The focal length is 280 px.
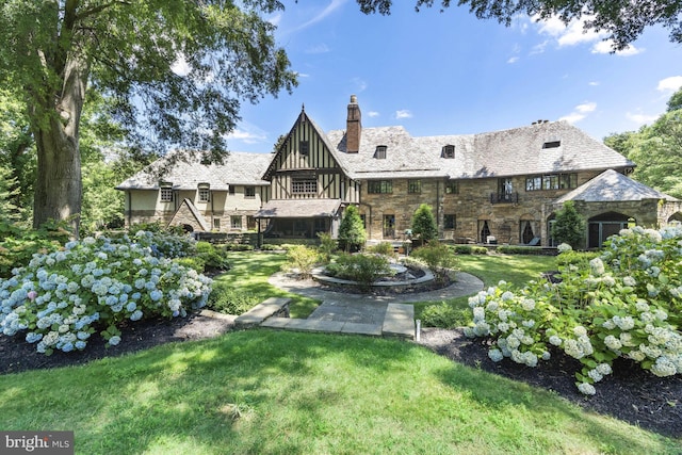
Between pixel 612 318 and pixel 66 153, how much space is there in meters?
11.8

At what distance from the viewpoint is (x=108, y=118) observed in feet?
50.2

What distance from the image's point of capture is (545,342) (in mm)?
3443

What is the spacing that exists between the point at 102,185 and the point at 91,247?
113 feet

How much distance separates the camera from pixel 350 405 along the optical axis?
2.64 meters

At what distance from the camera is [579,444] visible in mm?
2225

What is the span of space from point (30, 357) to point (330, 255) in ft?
35.8

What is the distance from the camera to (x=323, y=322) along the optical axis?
4.64 meters

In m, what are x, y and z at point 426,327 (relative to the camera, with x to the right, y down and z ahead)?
(1.51, 1.77, 4.96)

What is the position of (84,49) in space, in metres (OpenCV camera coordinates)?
(-6.77, -4.70, 7.43)

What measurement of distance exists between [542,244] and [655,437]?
2072 centimetres

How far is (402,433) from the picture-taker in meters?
2.32

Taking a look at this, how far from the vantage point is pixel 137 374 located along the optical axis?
3104 mm

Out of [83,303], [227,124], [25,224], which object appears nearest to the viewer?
[83,303]

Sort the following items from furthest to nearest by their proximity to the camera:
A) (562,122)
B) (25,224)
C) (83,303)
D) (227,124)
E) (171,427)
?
1. (562,122)
2. (25,224)
3. (227,124)
4. (83,303)
5. (171,427)

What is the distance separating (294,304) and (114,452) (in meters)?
4.79

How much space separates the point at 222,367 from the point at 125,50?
9025 millimetres

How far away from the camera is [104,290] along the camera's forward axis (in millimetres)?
3781

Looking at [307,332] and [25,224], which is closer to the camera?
[307,332]

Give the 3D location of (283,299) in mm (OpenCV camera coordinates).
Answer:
(-1154, 1467, 5691)

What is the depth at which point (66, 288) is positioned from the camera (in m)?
3.80

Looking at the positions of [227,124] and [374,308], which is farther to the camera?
[227,124]

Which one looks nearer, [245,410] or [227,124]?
[245,410]
